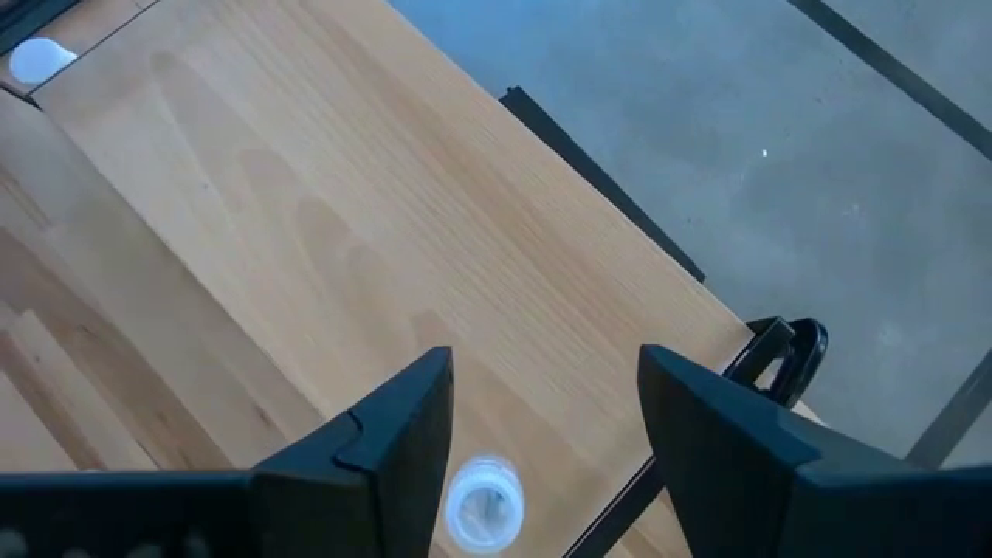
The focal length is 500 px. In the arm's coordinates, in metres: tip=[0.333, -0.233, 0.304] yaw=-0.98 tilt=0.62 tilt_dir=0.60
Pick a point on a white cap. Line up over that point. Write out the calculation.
White cap: at (39, 56)
Where the gripper would land: (527, 392)
Gap right in the image ≈ -0.295 m
Gap up in the image ≈ 0.196 m
Image right, in the arm's axes = (cos(yaw), sin(yaw)) = (cos(-0.98), sin(-0.98)) = (0.557, -0.830)
Image up, in the arm's axes = (-sin(yaw), cos(yaw)) = (0.830, 0.557)
Move = gap right × image right + gap up × image up = -0.295 × (0.557, -0.830) + 0.196 × (0.830, 0.557) = (-0.002, 0.354) m
Target = tip + move = (0.333, -0.233) + (-0.002, 0.354) = (0.331, 0.121) m
Length of the move = √((-0.002)² + 0.354²) = 0.354 m
Already lined up (within 0.02 m)? 0.354 ≥ 0.02, so no
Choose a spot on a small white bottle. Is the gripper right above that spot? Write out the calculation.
Small white bottle: at (484, 506)
Where the gripper would land: (527, 392)
Gap right in the image ≈ -0.020 m
Gap up in the image ≈ -0.047 m
Image right, in the arm's axes = (cos(yaw), sin(yaw)) = (cos(-0.98), sin(-0.98)) = (0.557, -0.830)
Image up, in the arm's axes = (-sin(yaw), cos(yaw)) = (0.830, 0.557)
Move = gap right × image right + gap up × image up = -0.020 × (0.557, -0.830) + (-0.047) × (0.830, 0.557) = (-0.050, -0.010) m
Target = tip + move = (0.333, -0.233) + (-0.050, -0.010) = (0.283, -0.243) m
Length of the move = √((-0.050)² + (-0.010)²) = 0.051 m
Lined up (within 0.02 m)? 0.051 ≥ 0.02, so no
